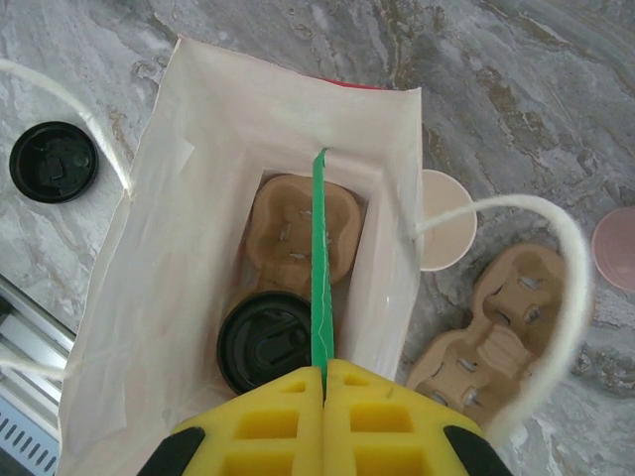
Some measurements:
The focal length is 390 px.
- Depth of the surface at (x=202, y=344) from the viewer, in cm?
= 30.8
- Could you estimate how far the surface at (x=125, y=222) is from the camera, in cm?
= 16.8
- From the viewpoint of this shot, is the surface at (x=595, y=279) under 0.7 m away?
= Yep
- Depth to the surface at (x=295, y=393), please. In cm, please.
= 7.5
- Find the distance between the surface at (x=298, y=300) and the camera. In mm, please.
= 308
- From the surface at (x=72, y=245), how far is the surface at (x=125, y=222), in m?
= 0.318
